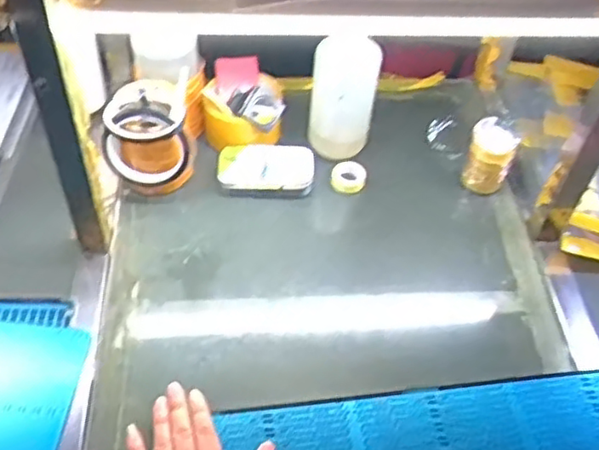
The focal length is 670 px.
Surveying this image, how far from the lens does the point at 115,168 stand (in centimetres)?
76.1

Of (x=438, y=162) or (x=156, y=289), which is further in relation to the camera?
(x=438, y=162)

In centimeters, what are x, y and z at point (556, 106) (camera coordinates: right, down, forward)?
(36.7, -17.0, 97.1)

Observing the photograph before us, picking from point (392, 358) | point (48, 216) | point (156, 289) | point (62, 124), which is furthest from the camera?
point (48, 216)

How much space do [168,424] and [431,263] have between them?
37.3 centimetres

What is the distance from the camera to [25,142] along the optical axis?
2.700ft

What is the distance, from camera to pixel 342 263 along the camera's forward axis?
84.3cm

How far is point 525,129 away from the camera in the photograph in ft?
2.915

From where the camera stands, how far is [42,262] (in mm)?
933

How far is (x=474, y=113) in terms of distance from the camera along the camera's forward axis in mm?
946

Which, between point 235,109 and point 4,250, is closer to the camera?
point 235,109

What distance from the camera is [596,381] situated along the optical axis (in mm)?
666

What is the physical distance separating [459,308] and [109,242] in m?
0.423

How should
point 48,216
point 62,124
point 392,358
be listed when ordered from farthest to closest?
point 48,216
point 392,358
point 62,124

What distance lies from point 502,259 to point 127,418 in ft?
1.463

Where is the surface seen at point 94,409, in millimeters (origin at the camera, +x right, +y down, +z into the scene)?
(-191, 172, 620)

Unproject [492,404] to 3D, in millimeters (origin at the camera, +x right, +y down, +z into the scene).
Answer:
(184, 171, 646)

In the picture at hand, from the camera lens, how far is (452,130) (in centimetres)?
84.7

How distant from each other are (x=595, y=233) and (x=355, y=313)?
0.991 feet

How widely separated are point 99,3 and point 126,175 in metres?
0.251

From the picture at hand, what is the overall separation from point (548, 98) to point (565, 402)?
480 mm

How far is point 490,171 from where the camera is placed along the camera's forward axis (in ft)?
2.616

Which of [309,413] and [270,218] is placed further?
[270,218]
